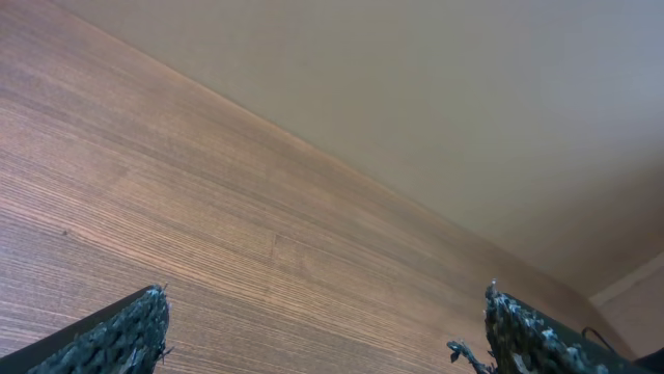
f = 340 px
What's the depth to point (503, 50)? Report lengths in meters. Roughly is fine. Just the number.
0.56
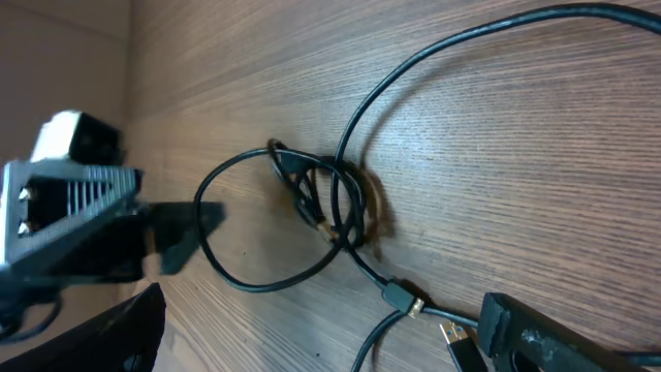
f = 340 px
What's the depth to point (195, 16)? Report lengths in meters. Roughly is fine. Just the number.
0.47
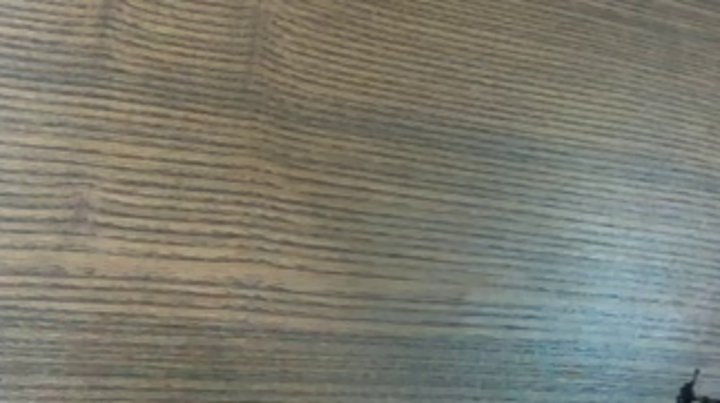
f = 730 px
What's the depth to point (34, 232)? Report lengths in meters. Roughly is fine. Just the number.
0.17
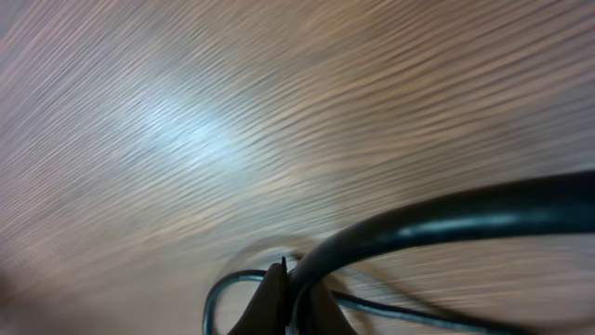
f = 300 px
What's the depth to point (87, 271)? Report lengths in meters. Roughly is fine. Just the number.
0.22
